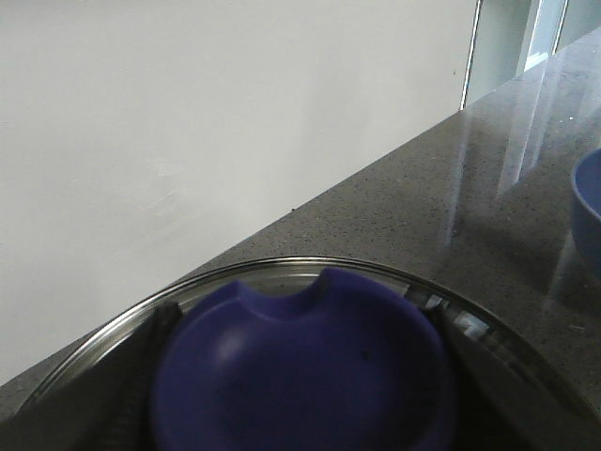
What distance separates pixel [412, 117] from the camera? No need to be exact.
0.60 m
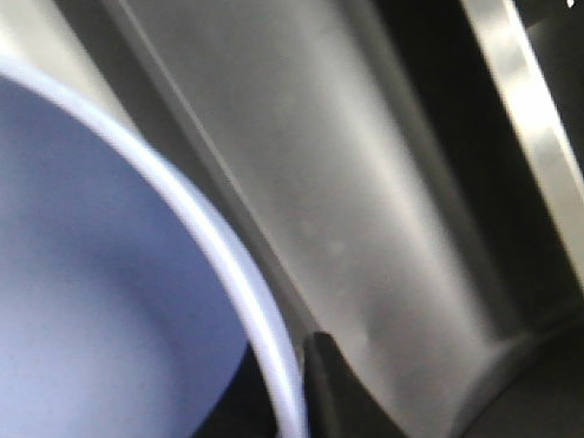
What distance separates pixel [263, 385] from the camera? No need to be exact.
0.09 m
